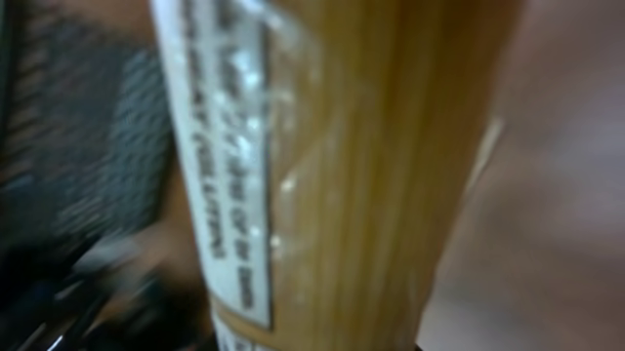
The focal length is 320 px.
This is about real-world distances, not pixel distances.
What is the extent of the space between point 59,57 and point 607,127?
59.7cm

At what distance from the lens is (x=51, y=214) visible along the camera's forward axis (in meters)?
0.472

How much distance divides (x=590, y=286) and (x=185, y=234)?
1.818ft

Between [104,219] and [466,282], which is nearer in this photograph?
[466,282]

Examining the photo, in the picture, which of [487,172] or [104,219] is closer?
[487,172]

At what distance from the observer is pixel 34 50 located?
1.271 ft

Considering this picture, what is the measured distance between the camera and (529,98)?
0.283 meters

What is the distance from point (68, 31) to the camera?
1.343 feet

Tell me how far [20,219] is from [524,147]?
63.2 centimetres

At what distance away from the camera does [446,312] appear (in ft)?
1.019

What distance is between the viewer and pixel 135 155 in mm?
533

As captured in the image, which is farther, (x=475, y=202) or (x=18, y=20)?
(x=18, y=20)

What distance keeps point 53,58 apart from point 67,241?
235 mm

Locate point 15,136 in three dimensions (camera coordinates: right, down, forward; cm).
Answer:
(-37.9, -4.8, 40.4)

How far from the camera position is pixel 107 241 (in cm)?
55.8

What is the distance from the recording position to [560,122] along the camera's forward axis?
0.883 feet

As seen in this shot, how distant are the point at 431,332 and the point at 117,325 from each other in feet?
1.440

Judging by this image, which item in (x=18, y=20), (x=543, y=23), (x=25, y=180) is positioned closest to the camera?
(x=543, y=23)

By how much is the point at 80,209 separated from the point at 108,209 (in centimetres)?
4.2

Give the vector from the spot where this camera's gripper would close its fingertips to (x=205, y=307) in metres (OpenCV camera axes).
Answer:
(-0.174, 0.189, 0.432)

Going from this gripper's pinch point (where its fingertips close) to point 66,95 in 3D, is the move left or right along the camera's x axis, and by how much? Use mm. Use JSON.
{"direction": "left", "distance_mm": 332}

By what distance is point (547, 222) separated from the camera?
0.270 meters

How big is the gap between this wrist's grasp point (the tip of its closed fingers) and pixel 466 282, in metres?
0.266

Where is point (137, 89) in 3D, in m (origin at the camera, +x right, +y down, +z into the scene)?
(-0.270, -0.133, 0.494)

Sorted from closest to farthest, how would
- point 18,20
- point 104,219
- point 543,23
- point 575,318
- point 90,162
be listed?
point 575,318 → point 543,23 → point 18,20 → point 90,162 → point 104,219

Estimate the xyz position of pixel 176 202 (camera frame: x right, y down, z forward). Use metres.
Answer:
(-0.250, 0.053, 0.594)

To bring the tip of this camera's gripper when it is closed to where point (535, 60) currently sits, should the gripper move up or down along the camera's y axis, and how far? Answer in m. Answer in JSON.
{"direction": "up", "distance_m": 0.137}
